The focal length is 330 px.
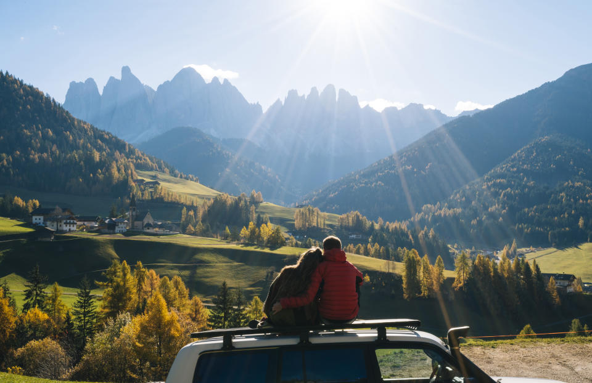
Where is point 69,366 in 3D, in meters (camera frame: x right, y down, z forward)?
(-30.81, 23.77, 45.09)

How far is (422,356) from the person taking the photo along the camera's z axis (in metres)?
6.27

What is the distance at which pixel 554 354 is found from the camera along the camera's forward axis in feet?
56.2

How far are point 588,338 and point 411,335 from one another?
2143cm

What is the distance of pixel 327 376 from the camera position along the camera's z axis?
578 centimetres

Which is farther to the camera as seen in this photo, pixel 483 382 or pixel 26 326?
pixel 26 326

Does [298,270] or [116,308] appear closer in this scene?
[298,270]

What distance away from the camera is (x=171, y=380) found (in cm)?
589

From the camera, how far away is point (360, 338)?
607cm

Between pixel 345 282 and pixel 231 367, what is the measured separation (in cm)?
283

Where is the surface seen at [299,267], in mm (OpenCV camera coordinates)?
(72, 1623, 7066)

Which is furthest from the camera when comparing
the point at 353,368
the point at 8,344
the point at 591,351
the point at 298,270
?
the point at 8,344

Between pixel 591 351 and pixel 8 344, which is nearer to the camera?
pixel 591 351

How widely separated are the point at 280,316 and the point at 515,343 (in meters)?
20.4

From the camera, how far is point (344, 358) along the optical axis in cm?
591

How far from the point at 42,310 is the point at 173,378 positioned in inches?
2995

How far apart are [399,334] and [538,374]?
525 inches

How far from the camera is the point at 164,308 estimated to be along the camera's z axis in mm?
37438

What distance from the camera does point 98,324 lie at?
5438 centimetres

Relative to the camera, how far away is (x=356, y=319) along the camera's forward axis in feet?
24.4

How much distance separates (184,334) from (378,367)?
46278 millimetres

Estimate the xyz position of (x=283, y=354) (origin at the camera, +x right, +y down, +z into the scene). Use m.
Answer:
(-0.22, 2.88, 5.84)

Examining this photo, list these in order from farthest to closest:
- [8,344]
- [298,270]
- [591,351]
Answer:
[8,344], [591,351], [298,270]
